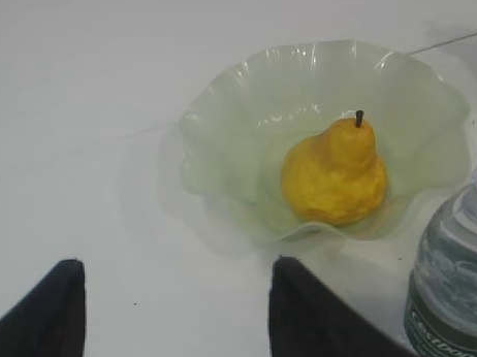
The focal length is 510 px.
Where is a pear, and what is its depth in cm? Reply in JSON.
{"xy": [334, 172], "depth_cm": 34.9}
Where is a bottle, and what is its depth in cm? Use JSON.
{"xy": [460, 282], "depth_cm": 23.1}
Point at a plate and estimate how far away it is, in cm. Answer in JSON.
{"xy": [228, 127], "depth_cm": 45.7}
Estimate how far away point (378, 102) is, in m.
0.441
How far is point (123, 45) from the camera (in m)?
0.635
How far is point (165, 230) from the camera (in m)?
0.426
